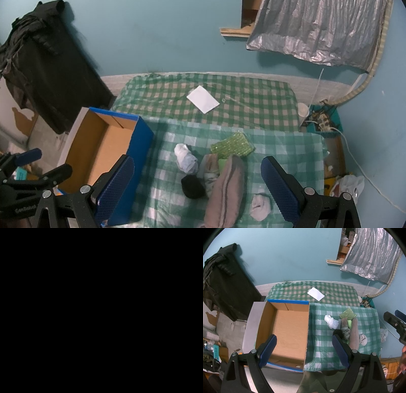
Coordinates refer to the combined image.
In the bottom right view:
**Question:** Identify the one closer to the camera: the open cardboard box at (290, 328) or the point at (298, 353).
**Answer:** The point at (298, 353)

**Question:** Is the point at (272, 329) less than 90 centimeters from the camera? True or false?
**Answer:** True

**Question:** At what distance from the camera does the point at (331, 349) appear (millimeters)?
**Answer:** 361 millimeters

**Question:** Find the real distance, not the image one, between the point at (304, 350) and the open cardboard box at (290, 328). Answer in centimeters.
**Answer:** 14.1 centimeters

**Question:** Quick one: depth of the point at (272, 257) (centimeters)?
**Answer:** 60.2 centimeters

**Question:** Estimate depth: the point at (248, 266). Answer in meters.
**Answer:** 0.628 meters

